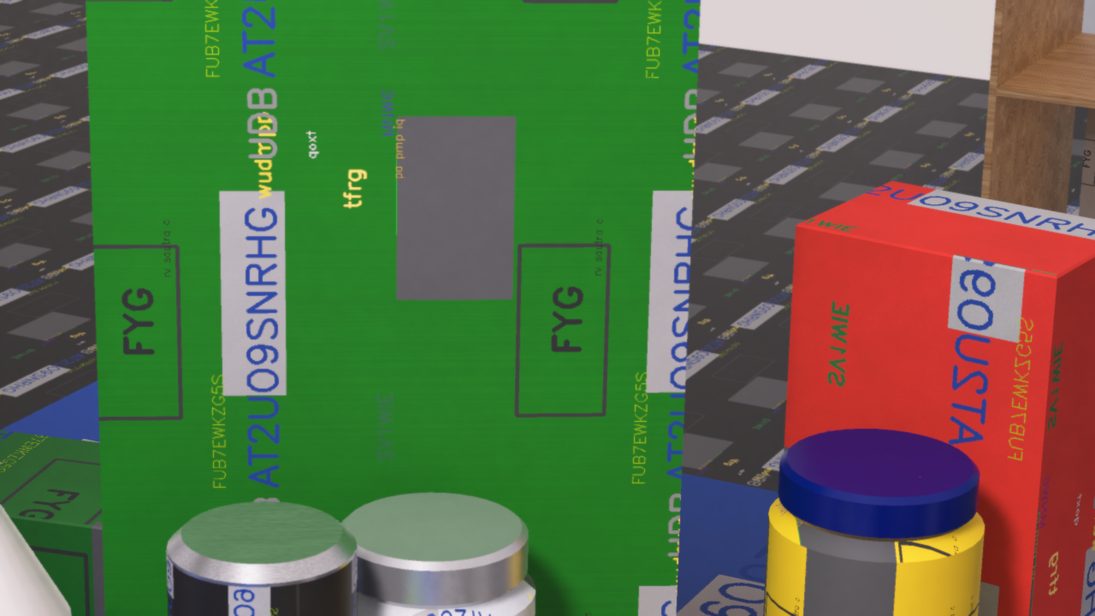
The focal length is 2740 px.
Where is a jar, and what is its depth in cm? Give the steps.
Location: (440, 557)
Endpoints: (357, 554), (527, 554)
Apparent size = 527 - 357 = 170 px
True size ≈ 5.0 cm
Distance = focal length × true size / apparent size = 2740 × 5.0 / 170 = 80.6 cm
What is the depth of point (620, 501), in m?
0.864
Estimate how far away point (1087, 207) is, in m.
2.439
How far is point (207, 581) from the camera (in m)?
0.747
